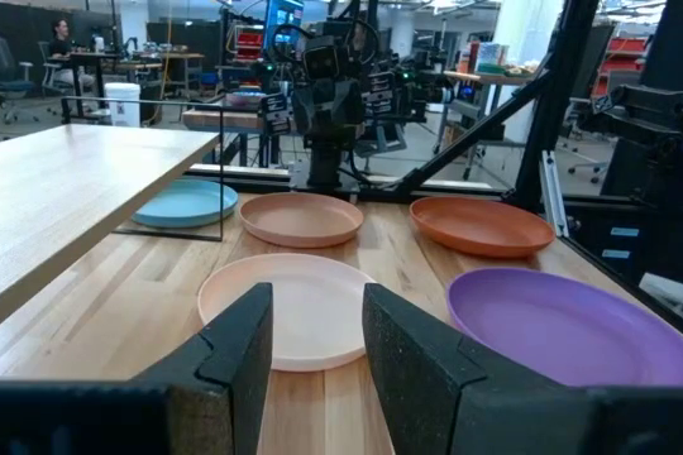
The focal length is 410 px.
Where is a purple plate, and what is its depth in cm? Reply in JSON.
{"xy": [557, 324], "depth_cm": 40.7}
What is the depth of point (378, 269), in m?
0.500
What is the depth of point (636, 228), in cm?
75.0
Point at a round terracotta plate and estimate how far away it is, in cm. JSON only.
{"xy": [299, 220], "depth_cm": 63.3}
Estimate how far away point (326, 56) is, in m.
0.552
